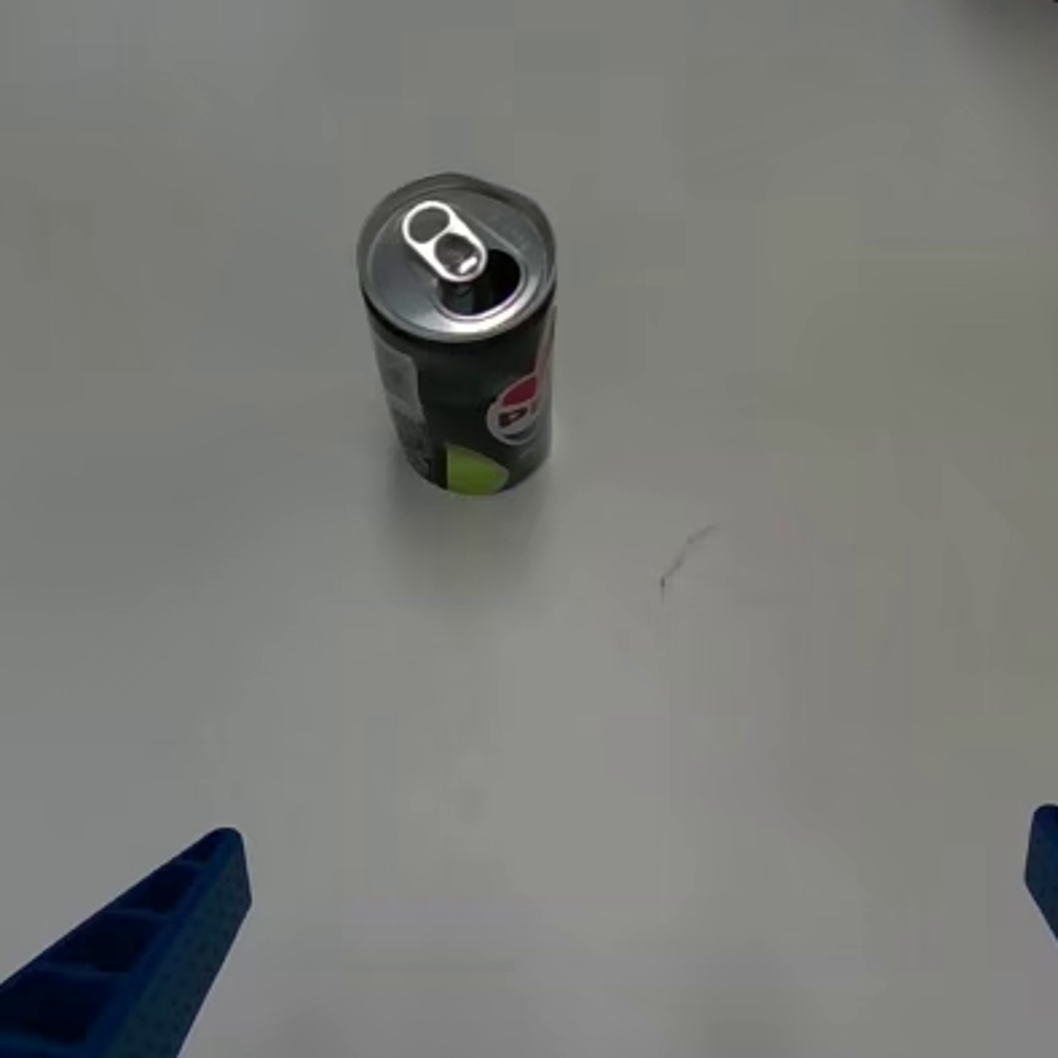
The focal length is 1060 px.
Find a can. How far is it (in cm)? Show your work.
Pixel: (459, 338)
Edges: (373, 334), (553, 334)
Span in the image = 553 - 373 = 180 px
True span ≈ 4.7 cm
Distance = focal length · true span / span in the image = 1060 · 4.7 / 180 = 27.7 cm
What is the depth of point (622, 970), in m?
0.30
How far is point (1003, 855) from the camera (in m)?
0.33
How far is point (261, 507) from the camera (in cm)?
34.4
